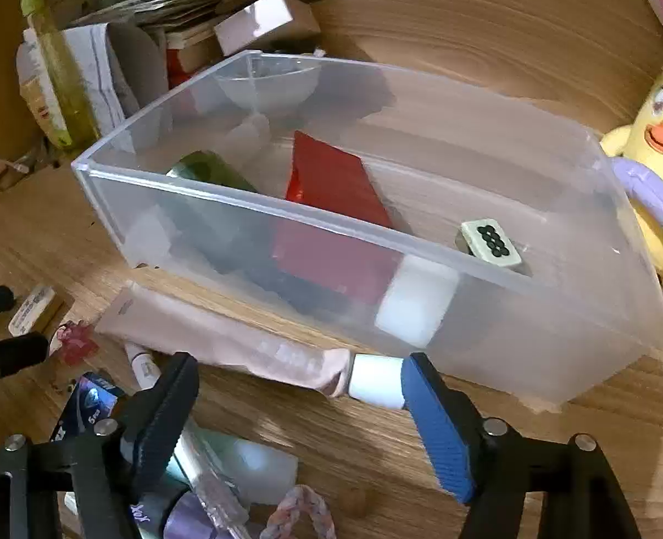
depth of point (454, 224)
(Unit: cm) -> 20.7 cm
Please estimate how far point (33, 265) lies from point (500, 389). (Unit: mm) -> 311 mm
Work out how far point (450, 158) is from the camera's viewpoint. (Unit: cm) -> 22.6 cm
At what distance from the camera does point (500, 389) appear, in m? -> 0.140 m
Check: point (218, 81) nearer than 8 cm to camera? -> nope
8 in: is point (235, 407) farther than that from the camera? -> nope
